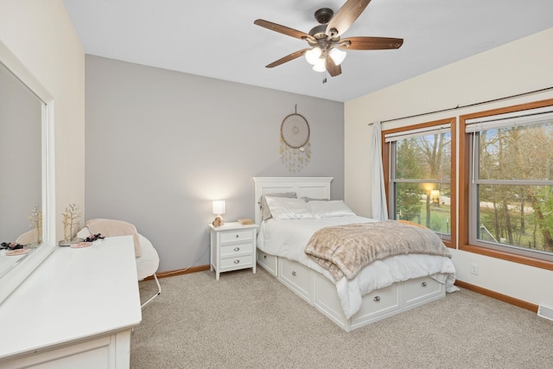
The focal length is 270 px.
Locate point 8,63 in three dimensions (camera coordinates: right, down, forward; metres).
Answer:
(-1.19, -0.54, 1.18)

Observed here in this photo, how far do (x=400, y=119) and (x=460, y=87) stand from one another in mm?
801

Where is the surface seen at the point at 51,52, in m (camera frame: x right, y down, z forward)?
(-1.53, -0.90, 1.80)

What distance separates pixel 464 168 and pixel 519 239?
2.99 feet

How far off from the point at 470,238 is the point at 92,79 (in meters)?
4.67

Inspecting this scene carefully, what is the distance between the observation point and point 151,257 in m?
2.72

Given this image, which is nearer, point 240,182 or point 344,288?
point 344,288

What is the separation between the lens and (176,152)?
339 centimetres

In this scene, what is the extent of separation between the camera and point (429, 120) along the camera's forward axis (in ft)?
11.2

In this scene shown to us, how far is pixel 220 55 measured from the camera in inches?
116

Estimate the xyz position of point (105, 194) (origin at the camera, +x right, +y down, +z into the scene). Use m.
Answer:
(-1.94, 0.12, 3.02)

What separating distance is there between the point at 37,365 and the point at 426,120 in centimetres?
400

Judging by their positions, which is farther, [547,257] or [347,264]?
[547,257]

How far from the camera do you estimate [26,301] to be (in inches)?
40.2

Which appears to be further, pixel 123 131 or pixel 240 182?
pixel 240 182

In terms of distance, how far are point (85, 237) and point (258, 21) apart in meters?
2.42

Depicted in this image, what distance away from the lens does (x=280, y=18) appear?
2.27m

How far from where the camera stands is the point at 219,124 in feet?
12.0

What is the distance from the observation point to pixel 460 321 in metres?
2.29

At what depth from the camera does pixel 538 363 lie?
1.80 m

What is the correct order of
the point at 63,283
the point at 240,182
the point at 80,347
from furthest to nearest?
the point at 240,182, the point at 63,283, the point at 80,347

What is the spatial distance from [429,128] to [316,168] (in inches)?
67.8

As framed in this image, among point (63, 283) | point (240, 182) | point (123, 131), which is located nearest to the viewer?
point (63, 283)
